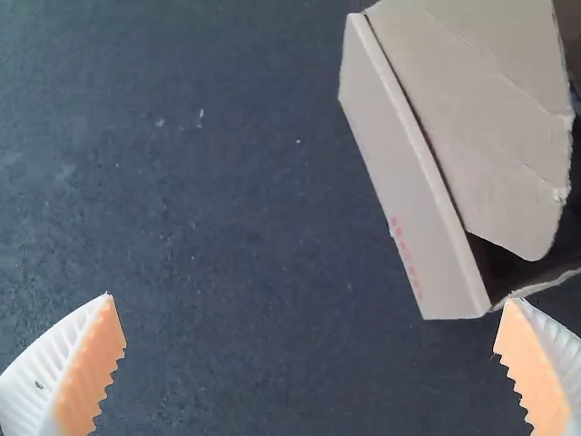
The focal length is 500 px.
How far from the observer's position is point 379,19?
0.589ft

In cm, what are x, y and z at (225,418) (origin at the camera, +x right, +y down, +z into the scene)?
(-4.6, 10.0, 24.2)

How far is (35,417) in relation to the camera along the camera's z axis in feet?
0.257

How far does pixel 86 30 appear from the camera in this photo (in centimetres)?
28.2

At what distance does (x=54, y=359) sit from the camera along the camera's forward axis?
9.5 cm

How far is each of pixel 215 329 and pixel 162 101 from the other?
0.133m

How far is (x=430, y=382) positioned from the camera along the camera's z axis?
0.816 ft

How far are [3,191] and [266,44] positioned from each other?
0.192 meters

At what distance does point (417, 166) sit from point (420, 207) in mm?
20

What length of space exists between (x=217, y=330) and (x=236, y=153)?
0.095 meters

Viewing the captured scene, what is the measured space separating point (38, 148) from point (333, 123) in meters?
0.184

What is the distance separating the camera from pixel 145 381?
244 mm

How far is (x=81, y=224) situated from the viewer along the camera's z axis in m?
0.258

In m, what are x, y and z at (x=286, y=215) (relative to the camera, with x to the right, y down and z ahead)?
(-0.014, -0.006, 0.263)

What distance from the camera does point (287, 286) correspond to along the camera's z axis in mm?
256

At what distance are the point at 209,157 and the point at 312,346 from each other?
115mm

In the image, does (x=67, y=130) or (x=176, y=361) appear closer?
(x=176, y=361)

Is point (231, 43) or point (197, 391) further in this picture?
point (231, 43)

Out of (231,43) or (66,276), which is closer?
(66,276)

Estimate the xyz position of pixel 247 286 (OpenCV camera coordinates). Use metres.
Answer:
(-0.034, 0.031, 0.256)

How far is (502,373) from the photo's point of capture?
25.0 centimetres
